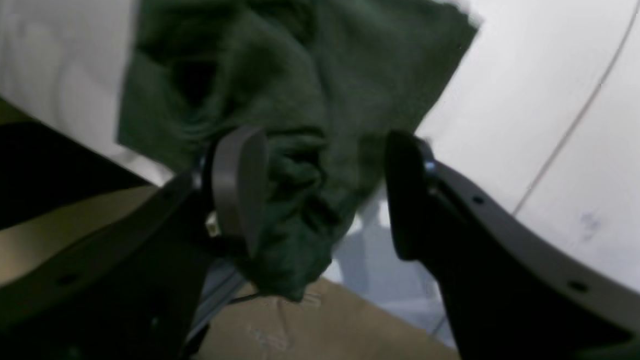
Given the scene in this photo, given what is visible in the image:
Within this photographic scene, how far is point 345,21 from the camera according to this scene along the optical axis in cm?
16.2

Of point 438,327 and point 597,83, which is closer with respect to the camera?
point 597,83

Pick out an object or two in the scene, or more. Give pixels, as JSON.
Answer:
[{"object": "crumpled t-shirt", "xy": [298, 77]}]

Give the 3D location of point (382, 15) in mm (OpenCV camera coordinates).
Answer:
(33, -88, 159)

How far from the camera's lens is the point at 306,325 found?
1.32 meters

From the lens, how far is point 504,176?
17.4cm

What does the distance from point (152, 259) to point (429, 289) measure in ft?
0.63

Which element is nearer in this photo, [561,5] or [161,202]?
[161,202]

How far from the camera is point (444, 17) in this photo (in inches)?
5.91

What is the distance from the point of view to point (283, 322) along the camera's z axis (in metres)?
1.37

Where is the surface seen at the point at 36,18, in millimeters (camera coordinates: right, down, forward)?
(-270, -154, 280)

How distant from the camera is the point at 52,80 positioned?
0.973 ft

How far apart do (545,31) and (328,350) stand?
1.44m

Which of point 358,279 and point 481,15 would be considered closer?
point 481,15

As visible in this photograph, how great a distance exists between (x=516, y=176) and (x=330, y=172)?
0.11 meters

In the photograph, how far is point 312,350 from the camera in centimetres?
135.8

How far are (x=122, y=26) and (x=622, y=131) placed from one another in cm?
34.5

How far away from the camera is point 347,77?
169mm
